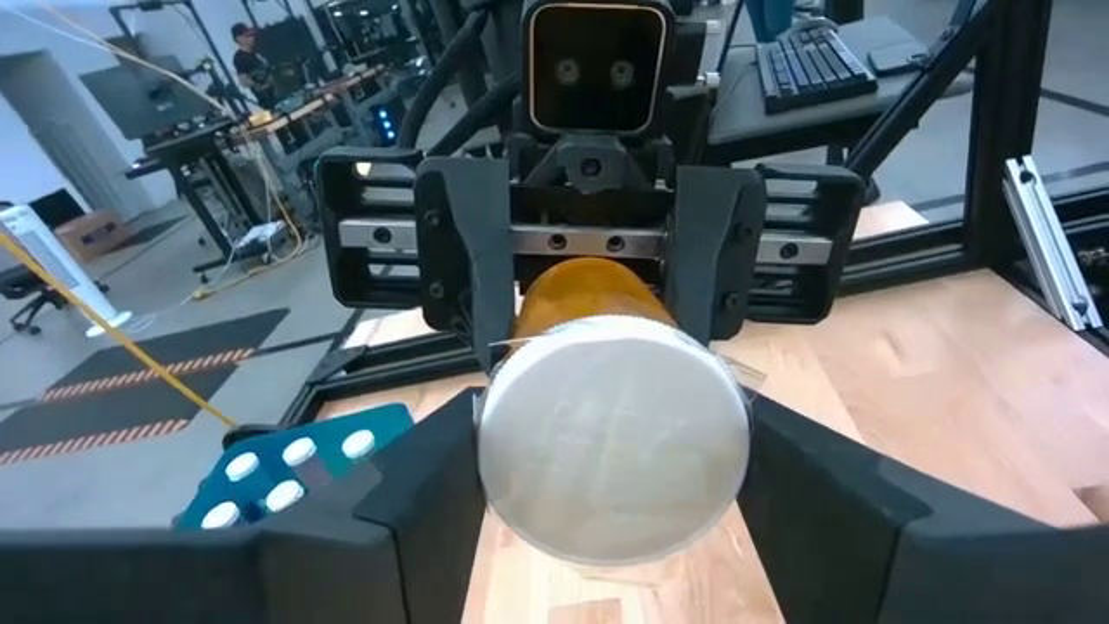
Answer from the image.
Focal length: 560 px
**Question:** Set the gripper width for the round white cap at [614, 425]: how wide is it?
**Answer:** Approximately 4.3 cm

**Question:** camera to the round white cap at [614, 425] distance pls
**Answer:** Approximately 8.8 cm

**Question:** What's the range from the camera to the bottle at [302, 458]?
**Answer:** Approximately 48.1 cm

